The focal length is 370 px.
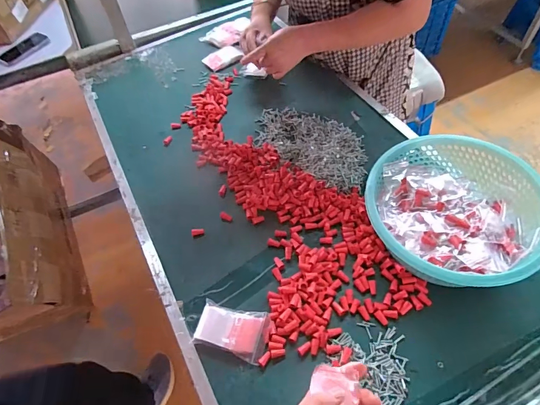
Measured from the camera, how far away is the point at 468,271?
52.9 centimetres

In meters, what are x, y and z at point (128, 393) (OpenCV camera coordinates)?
(-0.388, 0.525, 1.013)

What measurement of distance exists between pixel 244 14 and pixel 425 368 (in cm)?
102.4

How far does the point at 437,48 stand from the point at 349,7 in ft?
5.368

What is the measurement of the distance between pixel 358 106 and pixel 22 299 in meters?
1.036

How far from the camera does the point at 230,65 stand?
0.987 meters

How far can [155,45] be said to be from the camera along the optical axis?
110.6 cm

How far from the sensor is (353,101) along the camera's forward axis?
87.5cm

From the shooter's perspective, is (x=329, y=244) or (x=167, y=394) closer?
(x=329, y=244)

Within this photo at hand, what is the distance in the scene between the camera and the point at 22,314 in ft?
3.354

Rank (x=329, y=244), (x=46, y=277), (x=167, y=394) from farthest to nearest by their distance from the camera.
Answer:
1. (x=167, y=394)
2. (x=46, y=277)
3. (x=329, y=244)

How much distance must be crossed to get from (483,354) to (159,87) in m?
0.904

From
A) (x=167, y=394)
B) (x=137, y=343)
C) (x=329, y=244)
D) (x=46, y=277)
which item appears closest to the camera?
(x=329, y=244)

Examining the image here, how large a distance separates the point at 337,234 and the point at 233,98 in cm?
44.7

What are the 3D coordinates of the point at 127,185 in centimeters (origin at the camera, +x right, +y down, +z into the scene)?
(-30.3, -3.7, 78.4)

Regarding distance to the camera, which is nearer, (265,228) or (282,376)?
(282,376)

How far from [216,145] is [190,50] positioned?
0.413m

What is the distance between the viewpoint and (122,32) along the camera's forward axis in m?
1.052

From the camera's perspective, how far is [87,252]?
5.124 feet

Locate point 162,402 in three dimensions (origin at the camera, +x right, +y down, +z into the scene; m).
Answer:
(-0.353, 0.657, 1.211)

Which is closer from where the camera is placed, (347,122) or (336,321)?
(336,321)

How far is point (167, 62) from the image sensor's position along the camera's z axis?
104.1 centimetres

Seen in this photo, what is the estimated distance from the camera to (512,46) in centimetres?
207.1
